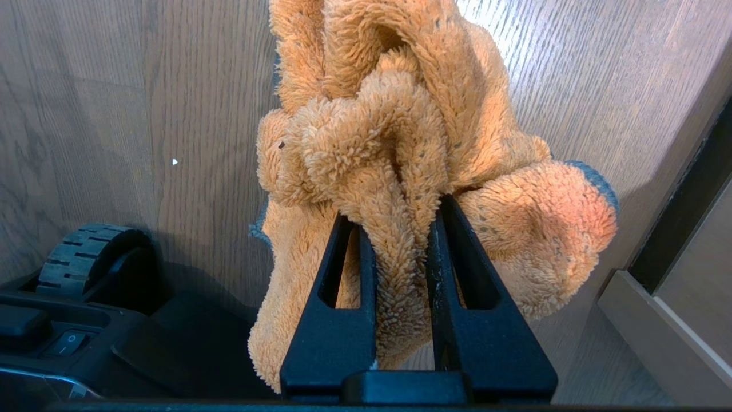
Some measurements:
From where the picture was taken, pixel (193, 125) is about 432 millimeters away.
Pixel (167, 74) and pixel (37, 231) differ in depth, and the closer of them is pixel (167, 74).
The distance between the lens and pixel (244, 298) is 530 millimeters.
Between pixel (103, 181) and pixel (680, 315), the one that lies farther from the camera is pixel (103, 181).
Seen from the camera, pixel (195, 89) lies at a depth of 415 millimeters.
distance from pixel (244, 298) to pixel (680, 315) is roughly 535 millimeters
